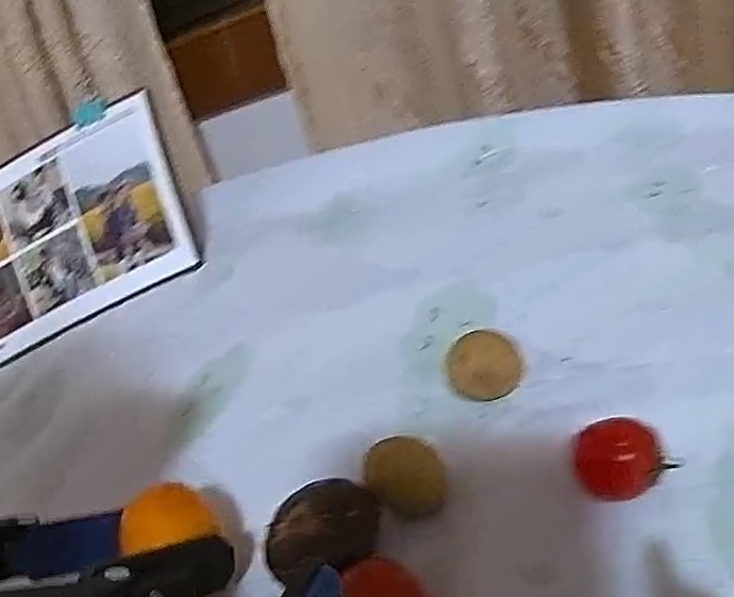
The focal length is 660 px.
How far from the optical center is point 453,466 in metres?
0.22

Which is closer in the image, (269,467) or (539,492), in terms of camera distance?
(539,492)

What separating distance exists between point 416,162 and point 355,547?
35.9 centimetres

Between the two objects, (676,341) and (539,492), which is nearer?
(539,492)

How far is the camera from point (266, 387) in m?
0.30

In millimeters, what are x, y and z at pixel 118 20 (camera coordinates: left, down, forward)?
(316, -337, 704)

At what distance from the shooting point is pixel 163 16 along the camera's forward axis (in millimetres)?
910

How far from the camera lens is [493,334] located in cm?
23.8

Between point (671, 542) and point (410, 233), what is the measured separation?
26.6cm

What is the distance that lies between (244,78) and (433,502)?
73.7 centimetres

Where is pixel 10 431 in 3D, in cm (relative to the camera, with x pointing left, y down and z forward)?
(23.8, 7.3, 37.6)

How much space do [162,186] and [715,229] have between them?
1.231ft

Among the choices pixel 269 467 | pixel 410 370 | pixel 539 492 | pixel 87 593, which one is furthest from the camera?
pixel 410 370

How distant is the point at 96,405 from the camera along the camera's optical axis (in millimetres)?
354

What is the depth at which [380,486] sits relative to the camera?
0.648ft

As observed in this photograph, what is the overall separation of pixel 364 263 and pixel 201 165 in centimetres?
52.4

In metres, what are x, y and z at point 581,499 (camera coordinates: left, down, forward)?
(-0.064, 0.061, 0.184)

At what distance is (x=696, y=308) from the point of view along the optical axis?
246 millimetres

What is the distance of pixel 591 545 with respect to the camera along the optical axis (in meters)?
0.17

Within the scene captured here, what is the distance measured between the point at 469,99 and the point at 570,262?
393 millimetres

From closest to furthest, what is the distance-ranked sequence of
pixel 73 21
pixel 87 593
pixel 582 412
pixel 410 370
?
pixel 87 593
pixel 582 412
pixel 410 370
pixel 73 21

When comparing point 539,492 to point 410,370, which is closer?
point 539,492

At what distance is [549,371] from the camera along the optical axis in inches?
9.54
